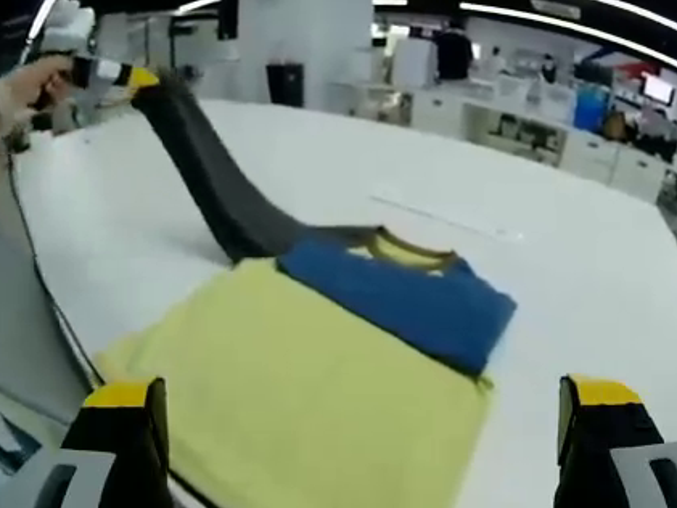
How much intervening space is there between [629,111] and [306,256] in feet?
19.777

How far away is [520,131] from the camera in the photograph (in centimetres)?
396.4

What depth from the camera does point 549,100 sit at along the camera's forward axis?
1888mm

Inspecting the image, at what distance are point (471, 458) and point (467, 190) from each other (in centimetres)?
61.0

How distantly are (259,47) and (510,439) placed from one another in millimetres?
3520

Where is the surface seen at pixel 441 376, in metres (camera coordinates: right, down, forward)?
(0.102, 0.126, 0.320)

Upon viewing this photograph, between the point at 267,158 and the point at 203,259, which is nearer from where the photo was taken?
the point at 203,259

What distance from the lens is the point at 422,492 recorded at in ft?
0.718

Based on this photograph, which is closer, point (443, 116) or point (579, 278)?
point (579, 278)

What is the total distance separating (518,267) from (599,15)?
6577 millimetres

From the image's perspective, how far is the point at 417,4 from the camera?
528.4 centimetres

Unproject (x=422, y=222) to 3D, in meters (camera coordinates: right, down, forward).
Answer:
(0.148, -0.055, 0.591)

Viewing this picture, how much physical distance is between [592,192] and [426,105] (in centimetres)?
178.5

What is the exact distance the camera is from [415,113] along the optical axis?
2382 mm

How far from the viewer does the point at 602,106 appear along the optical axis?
1671 mm

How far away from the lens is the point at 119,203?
630mm

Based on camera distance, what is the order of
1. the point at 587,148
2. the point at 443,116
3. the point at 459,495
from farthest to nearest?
1. the point at 443,116
2. the point at 587,148
3. the point at 459,495

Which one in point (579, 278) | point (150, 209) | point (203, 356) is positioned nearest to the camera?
point (203, 356)

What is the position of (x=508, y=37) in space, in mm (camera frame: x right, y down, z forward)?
(3231, -4144, 4993)

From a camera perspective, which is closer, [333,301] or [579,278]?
[333,301]

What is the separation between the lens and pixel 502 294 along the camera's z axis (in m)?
0.417

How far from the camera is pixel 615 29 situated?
359.9 cm

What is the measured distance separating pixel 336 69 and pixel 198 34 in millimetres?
4840
